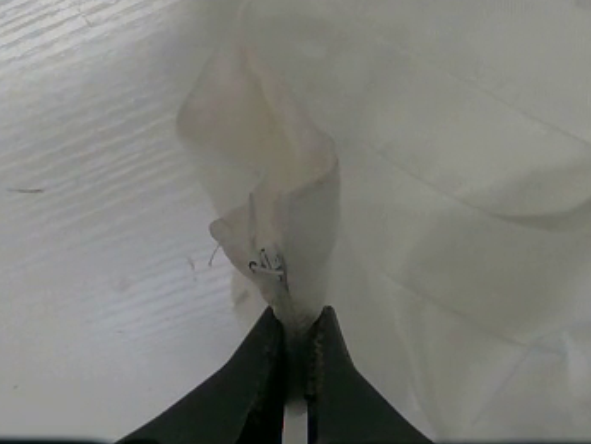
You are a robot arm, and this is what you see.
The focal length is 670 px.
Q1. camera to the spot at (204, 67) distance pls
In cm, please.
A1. 24.6cm.

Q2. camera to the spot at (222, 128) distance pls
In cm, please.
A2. 25.3cm.

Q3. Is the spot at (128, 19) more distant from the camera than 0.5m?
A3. No.

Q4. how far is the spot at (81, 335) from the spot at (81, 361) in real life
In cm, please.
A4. 1.2cm.

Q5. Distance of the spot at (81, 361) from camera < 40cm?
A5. Yes.

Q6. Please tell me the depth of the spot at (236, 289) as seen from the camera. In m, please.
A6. 0.277m.

